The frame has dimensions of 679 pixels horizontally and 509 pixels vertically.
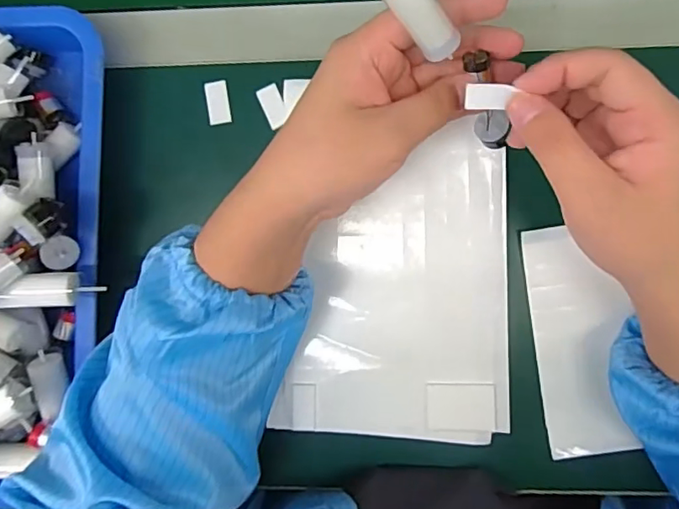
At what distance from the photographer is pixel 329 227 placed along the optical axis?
0.38 m

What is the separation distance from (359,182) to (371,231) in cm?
10.0

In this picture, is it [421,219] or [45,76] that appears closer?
[421,219]

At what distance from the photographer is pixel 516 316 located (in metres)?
0.36

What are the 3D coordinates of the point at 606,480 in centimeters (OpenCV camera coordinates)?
(17.3, 14.4, 35.6)

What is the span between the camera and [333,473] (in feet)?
1.32

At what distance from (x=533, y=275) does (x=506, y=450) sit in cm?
11.5

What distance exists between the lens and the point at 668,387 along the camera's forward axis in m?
0.28

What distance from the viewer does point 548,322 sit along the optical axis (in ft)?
1.18

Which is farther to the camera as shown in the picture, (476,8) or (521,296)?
(521,296)

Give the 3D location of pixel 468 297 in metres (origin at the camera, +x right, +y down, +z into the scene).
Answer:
(0.088, 0.028, 0.367)

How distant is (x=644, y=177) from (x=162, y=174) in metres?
0.31

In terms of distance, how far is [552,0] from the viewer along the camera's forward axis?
0.34m

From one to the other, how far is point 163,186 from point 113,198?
0.104ft

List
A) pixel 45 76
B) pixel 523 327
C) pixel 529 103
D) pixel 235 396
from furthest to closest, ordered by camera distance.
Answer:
pixel 45 76
pixel 523 327
pixel 235 396
pixel 529 103

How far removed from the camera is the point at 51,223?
33.7 cm

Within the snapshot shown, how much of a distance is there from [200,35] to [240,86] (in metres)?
0.05

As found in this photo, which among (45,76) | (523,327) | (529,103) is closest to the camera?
(529,103)

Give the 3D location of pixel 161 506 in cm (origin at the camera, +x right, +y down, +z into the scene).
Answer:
(-9.3, 13.2, 32.6)

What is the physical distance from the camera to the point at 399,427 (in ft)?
1.25

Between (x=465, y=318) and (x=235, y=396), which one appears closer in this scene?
(x=235, y=396)

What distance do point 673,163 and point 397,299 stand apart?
199 millimetres

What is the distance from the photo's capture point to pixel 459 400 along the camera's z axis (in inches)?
14.68
